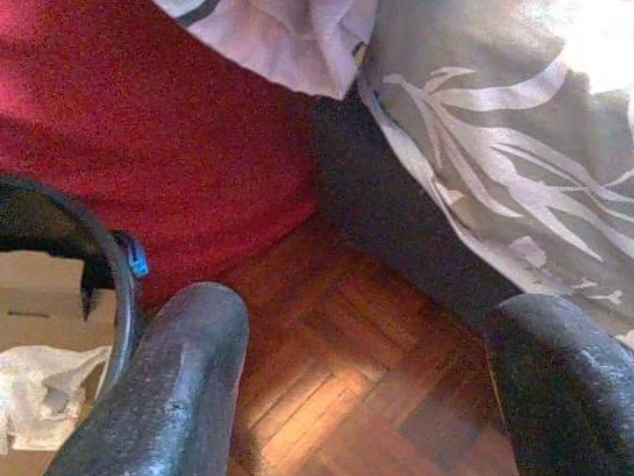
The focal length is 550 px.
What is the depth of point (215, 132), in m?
0.536
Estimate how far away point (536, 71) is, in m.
0.330
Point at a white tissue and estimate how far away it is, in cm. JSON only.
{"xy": [23, 393], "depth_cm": 48.8}
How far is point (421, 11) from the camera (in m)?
0.362
